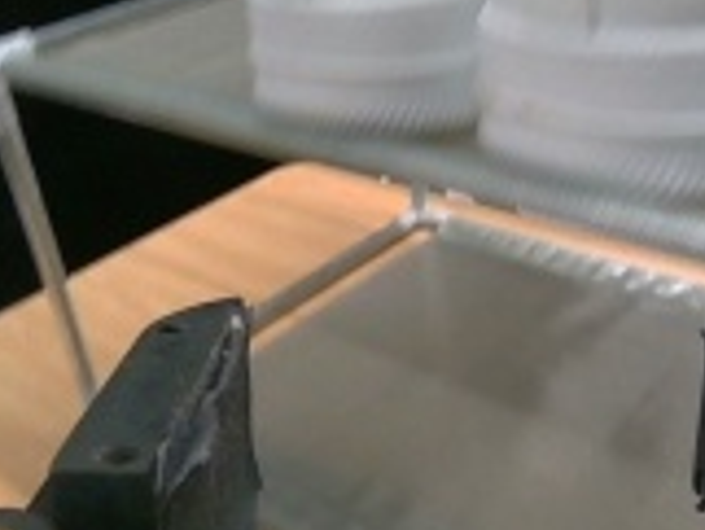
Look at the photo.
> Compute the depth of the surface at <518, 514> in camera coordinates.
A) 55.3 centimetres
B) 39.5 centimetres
B)
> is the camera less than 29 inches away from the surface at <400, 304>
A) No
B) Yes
B)
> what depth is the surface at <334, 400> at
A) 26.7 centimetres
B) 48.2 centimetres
B)
